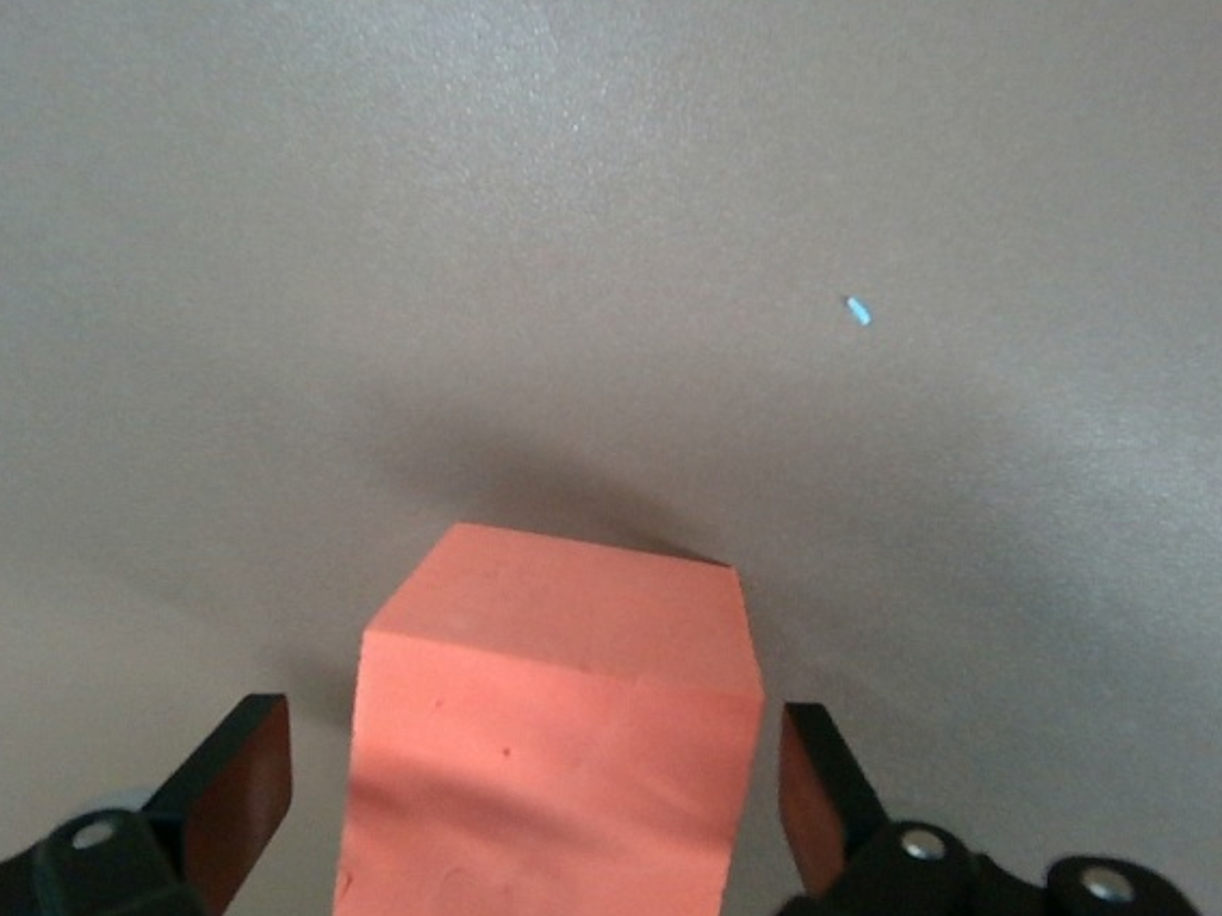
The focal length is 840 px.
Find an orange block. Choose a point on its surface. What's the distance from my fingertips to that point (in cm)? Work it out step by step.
Where the fingertips would meet: pixel (536, 743), depth ≈ 16.4 cm
Orange block: pixel (561, 697), depth ≈ 12.7 cm
Forward = object depth - fingertip depth = 12.7 - 16.4 = -3.7 cm
Right of the fingertips ≈ 0.6 cm
Down from the fingertips ≈ -2.1 cm
Total distance = sqrt(forward^2 + right^2 + down^2) = sqrt((-3.7)^2 + 0.6^2 + (-2.1)^2) = 4.3 cm
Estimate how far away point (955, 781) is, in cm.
18.7
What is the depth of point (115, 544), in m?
0.194
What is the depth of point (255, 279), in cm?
18.0
